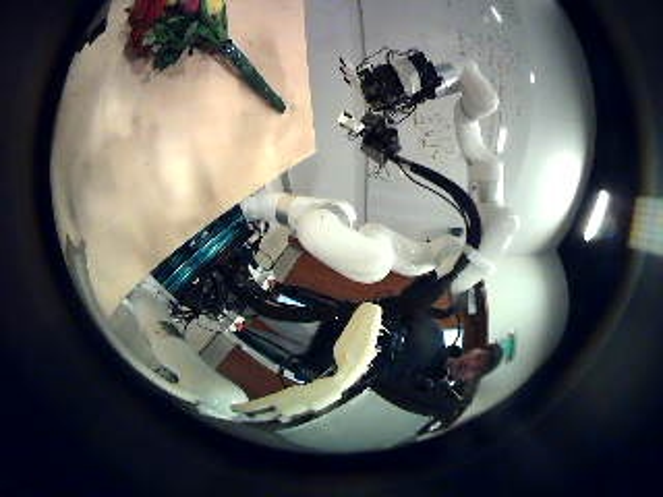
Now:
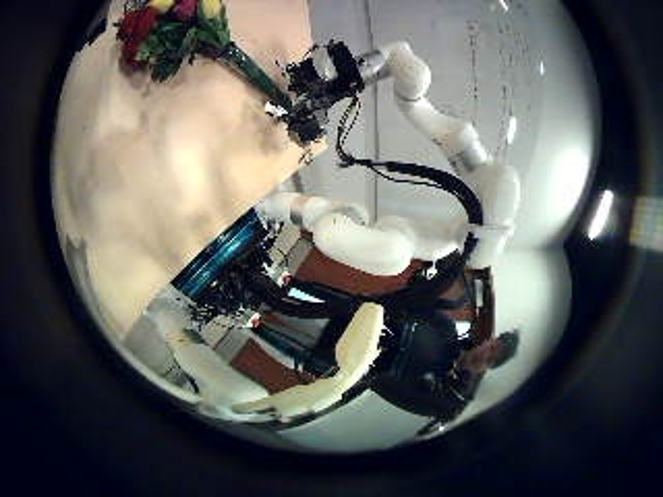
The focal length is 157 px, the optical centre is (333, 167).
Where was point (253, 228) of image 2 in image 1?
[238, 227]
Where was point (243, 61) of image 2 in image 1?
[239, 58]
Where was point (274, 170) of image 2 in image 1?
[262, 170]
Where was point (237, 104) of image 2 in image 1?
[229, 101]
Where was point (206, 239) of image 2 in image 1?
[189, 232]
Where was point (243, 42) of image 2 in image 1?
[240, 40]
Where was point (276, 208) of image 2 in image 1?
[262, 206]
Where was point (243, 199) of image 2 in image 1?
[229, 196]
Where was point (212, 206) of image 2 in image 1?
[198, 199]
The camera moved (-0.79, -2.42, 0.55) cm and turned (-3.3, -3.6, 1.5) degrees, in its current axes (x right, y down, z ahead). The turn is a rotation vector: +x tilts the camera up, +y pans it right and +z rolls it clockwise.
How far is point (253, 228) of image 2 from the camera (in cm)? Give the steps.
Match in image 1: (238, 227)
Lens distortion: too large to triangulate
Depth by eye ≈ 43.2 cm
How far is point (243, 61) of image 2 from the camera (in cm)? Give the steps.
Match in image 1: (239, 58)
Lens distortion: too large to triangulate
Depth by eye ≈ 24.6 cm
